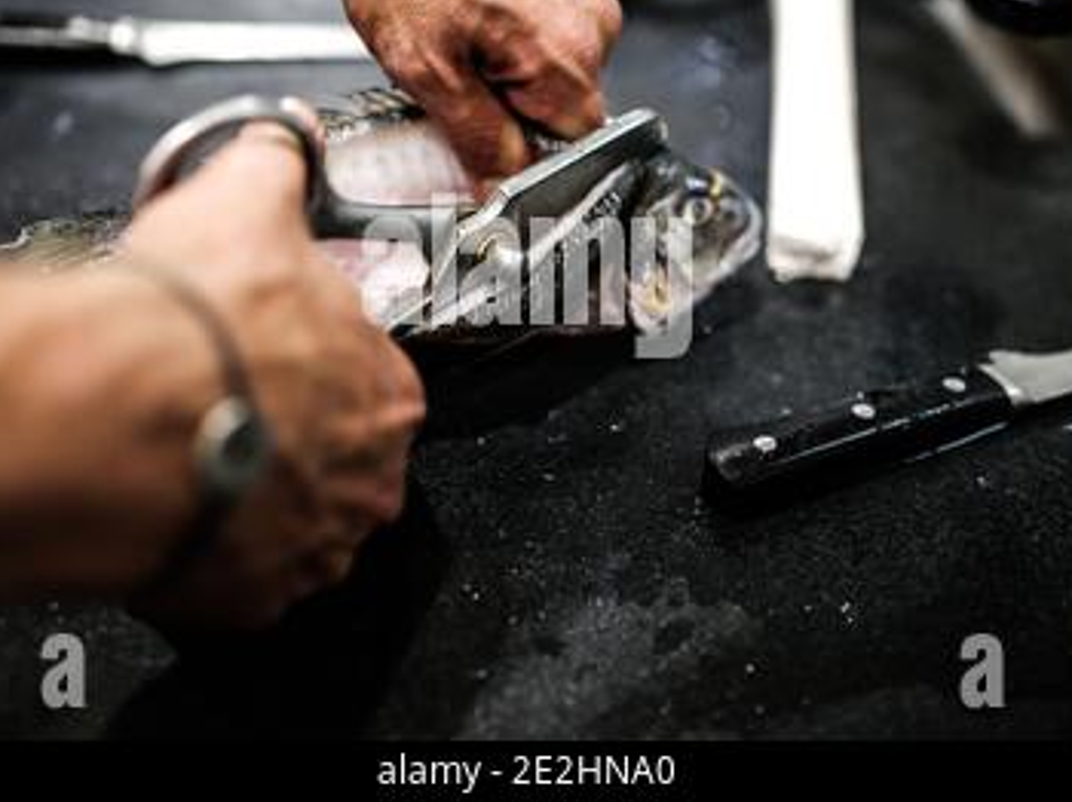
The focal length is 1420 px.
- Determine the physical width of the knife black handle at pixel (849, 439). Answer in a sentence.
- The real width of the knife black handle at pixel (849, 439) is roughly 2.5 centimetres.
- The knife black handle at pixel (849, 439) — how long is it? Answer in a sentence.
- The overall length of the knife black handle at pixel (849, 439) works out to 11.0 centimetres.
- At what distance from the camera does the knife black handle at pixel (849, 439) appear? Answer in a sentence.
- From the viewpoint of this photo, the knife black handle at pixel (849, 439) is 49.4 centimetres away.
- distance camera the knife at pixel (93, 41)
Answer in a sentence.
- Along the camera's viewing axis, the knife at pixel (93, 41) is 67.3 centimetres out.
